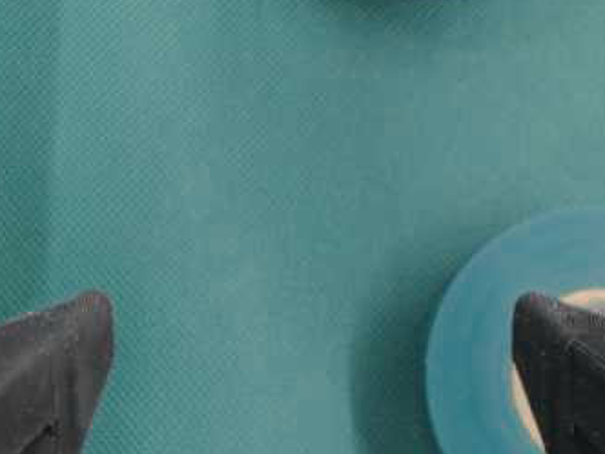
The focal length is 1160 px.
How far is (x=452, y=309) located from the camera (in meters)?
0.230

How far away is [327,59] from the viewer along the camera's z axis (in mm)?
257

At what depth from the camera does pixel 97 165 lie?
249mm

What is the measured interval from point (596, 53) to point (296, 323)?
90 millimetres

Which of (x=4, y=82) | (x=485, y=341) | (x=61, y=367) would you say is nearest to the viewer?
(x=61, y=367)

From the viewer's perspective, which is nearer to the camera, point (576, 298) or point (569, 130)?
point (576, 298)

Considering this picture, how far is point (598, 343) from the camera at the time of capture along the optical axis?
0.131 metres

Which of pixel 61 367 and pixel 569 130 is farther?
pixel 569 130

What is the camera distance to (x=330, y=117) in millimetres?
255

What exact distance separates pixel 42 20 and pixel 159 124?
35 millimetres

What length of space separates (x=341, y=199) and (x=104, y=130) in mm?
53

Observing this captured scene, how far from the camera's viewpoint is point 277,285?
24.6 centimetres

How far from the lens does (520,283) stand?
23.1 cm

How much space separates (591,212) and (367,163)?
49 mm

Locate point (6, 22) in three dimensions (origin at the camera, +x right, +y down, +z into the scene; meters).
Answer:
(-0.065, -0.045, 0.254)

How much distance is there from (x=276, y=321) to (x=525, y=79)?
0.077 metres

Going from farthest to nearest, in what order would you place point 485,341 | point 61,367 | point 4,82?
1. point 4,82
2. point 485,341
3. point 61,367

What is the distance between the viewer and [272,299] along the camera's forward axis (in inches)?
9.66

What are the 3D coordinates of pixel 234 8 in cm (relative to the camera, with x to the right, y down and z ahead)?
(-1.5, -4.8, 25.8)

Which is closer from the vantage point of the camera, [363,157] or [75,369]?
[75,369]

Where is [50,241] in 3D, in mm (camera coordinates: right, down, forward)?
(-53, 3, 245)

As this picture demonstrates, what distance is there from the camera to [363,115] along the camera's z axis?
25.5 cm

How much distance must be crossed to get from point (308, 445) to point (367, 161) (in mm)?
62
